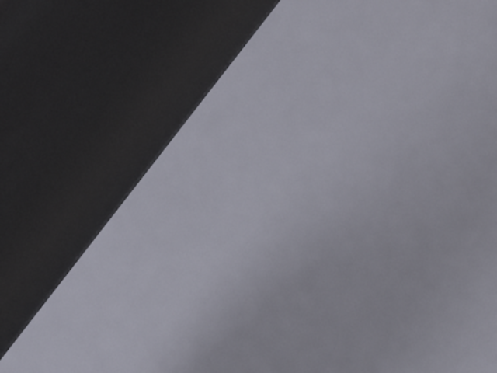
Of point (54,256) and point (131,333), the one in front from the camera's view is point (54,256).
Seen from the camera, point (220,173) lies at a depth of 96 cm.
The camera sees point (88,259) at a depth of 94 cm.
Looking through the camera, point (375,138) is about 97 cm away.
